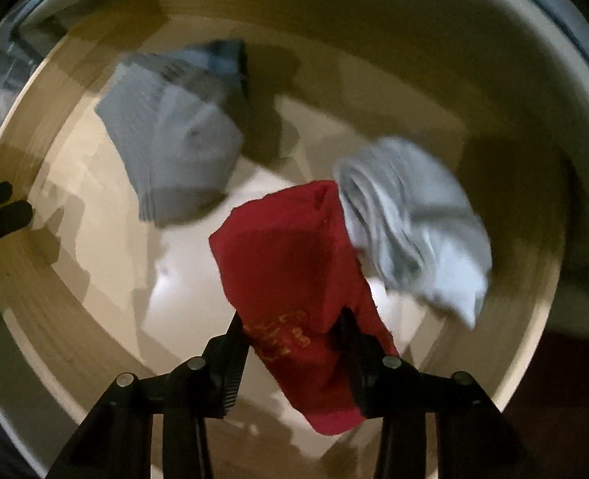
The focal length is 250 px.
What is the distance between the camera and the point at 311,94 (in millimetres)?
152

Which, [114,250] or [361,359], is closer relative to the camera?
[361,359]

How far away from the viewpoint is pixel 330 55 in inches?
6.09

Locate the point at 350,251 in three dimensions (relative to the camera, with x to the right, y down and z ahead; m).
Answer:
(0.023, 0.005, 0.100)

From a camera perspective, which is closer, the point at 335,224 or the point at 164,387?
the point at 164,387

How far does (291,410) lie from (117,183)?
0.642ft

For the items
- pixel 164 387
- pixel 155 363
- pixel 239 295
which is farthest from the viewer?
pixel 155 363

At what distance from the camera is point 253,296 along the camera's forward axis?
0.280 feet

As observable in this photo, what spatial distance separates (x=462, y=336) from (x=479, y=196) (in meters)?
0.102

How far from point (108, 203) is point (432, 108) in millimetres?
249

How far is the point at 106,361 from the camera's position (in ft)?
0.421

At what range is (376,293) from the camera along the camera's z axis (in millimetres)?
138

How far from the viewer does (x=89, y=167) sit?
146 mm

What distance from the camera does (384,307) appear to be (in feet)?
0.450

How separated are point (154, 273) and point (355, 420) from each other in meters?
0.141

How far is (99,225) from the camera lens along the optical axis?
0.141 meters

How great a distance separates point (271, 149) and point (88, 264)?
0.157 m

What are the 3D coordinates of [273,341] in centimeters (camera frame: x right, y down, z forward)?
(-0.8, 3.9, 9.0)

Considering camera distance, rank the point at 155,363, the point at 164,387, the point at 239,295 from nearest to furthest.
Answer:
the point at 164,387, the point at 239,295, the point at 155,363

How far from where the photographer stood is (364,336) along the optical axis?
0.084m

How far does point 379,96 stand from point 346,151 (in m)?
0.058

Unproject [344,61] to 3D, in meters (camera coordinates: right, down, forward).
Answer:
(0.039, -0.139, 0.154)

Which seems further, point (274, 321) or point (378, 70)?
point (378, 70)
